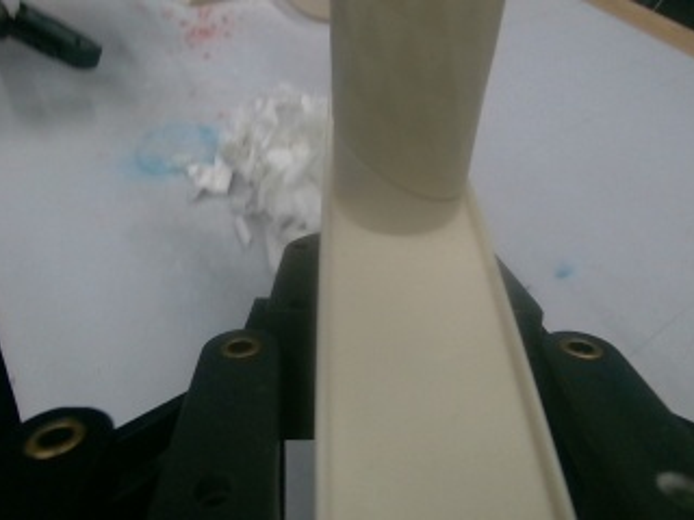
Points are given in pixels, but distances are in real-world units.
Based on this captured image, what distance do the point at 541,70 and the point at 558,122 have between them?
64 millimetres

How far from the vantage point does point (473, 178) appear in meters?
0.264

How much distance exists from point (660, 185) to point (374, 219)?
0.252 meters

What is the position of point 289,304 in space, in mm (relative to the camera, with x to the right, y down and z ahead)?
(-11, 8, 88)

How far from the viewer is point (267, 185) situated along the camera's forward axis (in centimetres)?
24.8

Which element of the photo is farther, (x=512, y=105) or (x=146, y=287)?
(x=512, y=105)

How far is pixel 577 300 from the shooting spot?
0.217 meters

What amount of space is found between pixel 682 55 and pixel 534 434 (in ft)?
1.418

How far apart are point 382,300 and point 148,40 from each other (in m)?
0.326

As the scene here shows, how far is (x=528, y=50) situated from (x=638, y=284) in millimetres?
218

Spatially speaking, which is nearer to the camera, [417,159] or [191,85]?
[417,159]

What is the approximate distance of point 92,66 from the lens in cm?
26.0

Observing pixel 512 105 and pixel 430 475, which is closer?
pixel 430 475

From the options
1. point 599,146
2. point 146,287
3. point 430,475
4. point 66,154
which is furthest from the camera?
point 599,146

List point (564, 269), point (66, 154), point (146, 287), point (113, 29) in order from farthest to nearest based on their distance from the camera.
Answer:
point (113, 29)
point (66, 154)
point (564, 269)
point (146, 287)

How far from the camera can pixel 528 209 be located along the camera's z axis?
0.824 ft

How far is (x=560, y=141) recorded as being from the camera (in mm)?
290

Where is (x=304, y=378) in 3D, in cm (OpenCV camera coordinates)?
(-0.7, 1.9, 7.7)

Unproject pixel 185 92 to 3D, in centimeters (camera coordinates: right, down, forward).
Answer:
(-10.1, -10.5, 29.3)

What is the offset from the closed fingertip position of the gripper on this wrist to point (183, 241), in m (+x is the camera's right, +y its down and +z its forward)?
(-0.086, -0.017, 0.109)

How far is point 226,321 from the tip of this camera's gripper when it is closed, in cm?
10.4

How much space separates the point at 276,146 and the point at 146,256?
0.319 feet

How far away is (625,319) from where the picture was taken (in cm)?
21.2

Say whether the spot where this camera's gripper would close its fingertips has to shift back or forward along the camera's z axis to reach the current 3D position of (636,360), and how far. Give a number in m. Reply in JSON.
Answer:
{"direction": "forward", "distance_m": 0.087}

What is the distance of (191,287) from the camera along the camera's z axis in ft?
0.676

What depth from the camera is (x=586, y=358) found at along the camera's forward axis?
0.236 feet

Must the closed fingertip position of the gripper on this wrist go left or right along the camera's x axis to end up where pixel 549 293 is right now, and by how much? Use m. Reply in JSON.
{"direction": "right", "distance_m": 0.085}
